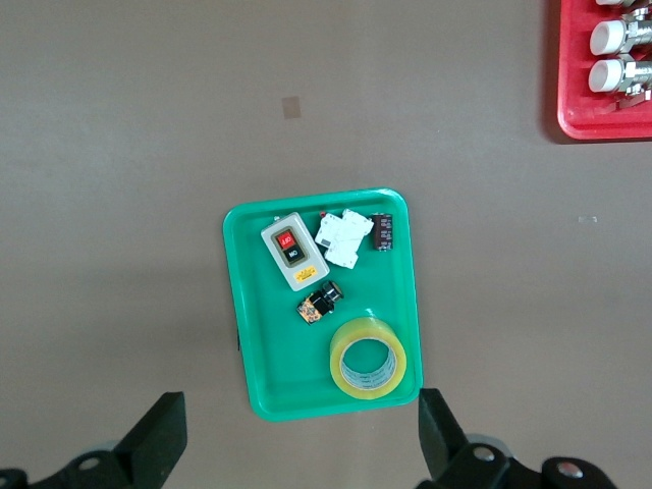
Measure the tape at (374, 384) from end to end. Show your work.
Physical size ≈ 12.0 cm
Edge pixels: (368, 317), (368, 399)
Size in the image = 399 - 317 = 82 px
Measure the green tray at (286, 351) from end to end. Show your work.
Physical size ≈ 33.1 cm
Edge pixels: (312, 196), (339, 412)
Size in the image = √((339 - 312)² + (412 - 196)²) = 218 px
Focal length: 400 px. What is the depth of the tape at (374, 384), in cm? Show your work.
Distance = focal length · physical size / size in the image = 400 · 12.0 / 82 = 58.5 cm
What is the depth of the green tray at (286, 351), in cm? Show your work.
Distance = focal length · physical size / size in the image = 400 · 33.1 / 218 = 60.7 cm
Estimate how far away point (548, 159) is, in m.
0.571
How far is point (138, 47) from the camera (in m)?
0.530
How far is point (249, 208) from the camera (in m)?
0.547
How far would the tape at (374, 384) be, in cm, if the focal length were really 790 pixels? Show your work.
Distance = focal length · physical size / size in the image = 790 · 12.0 / 82 = 115.6 cm
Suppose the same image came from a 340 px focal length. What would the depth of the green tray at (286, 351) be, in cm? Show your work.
Distance = focal length · physical size / size in the image = 340 · 33.1 / 218 = 51.6 cm
